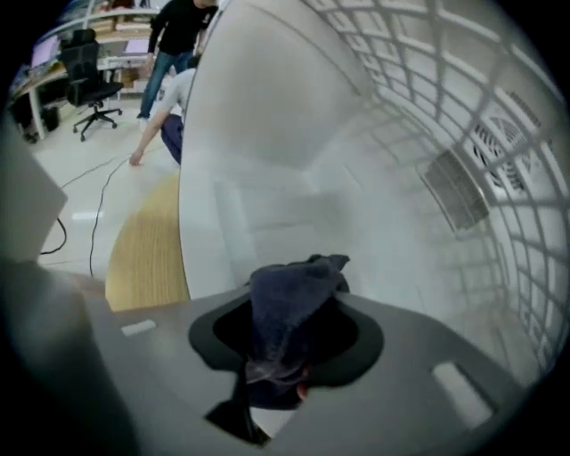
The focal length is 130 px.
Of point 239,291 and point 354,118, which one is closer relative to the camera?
point 239,291

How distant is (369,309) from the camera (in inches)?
2.43

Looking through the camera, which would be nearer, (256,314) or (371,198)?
(256,314)

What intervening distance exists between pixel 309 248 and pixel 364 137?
0.561ft

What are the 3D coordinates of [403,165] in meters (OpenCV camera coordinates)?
(0.139, -0.068, 0.121)

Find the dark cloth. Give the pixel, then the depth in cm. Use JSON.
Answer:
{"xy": [293, 298], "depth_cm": 7.5}

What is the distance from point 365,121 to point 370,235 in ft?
0.529

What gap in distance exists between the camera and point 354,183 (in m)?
0.171

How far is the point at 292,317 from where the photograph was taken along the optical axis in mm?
69

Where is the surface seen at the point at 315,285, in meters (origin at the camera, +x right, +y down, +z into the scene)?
(0.019, 0.042, 0.084)

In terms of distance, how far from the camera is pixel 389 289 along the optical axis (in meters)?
0.137

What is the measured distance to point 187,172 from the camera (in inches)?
5.15

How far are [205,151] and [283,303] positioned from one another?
0.188 m

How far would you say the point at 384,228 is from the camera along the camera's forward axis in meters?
0.145

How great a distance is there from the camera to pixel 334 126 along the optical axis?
6.73 inches

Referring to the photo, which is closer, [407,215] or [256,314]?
[256,314]

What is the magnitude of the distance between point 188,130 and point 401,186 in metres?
0.259

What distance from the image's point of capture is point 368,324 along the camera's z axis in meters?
0.052
